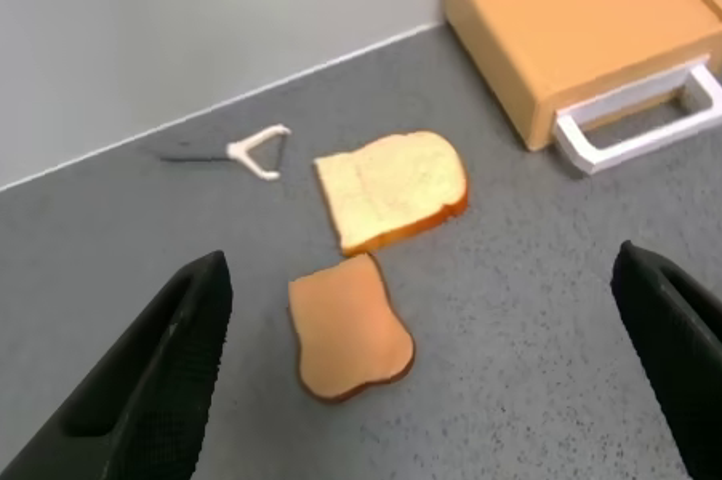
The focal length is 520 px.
Give me the longest visible dimension of the handle located at x=705, y=96. Report lengths in millimeters. A rough figure will do. Say it as you would aloud.
Answer:
one hundred fifty-one millimetres
how wide the handle located at x=705, y=96 is? Report lengths in millimeters. A rough figure will do. Say it as you would aloud.
Answer:
sixty-three millimetres
